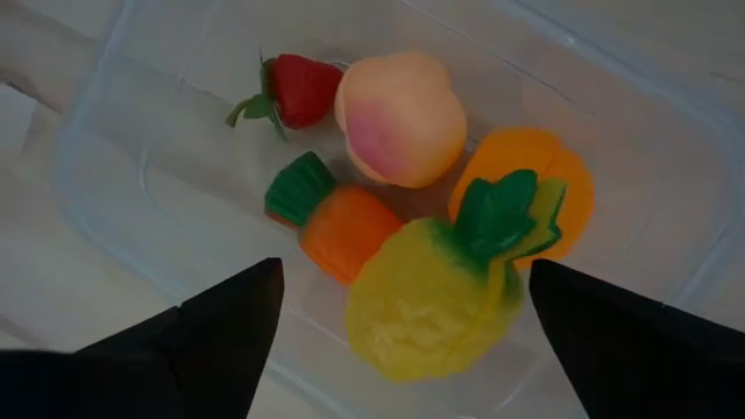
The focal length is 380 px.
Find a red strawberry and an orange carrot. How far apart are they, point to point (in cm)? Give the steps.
Red strawberry: pixel (305, 90), depth: about 15.5 cm
Orange carrot: pixel (348, 227), depth: about 14.6 cm
Offset in the image plane: about 5.9 cm
Depth offset = 15.5 - 14.6 = 0.9 cm
Straight-line distance = sqrt(offset in the image plane^2 + depth offset^2) = sqrt(5.9^2 + 0.9^2) = 6.0 cm
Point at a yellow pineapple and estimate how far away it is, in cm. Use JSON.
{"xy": [425, 309], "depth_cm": 10.8}
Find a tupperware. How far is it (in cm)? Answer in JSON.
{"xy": [105, 151], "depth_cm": 19.9}
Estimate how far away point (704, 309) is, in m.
0.158
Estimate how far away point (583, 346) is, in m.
0.084
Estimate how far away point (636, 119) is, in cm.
15.8
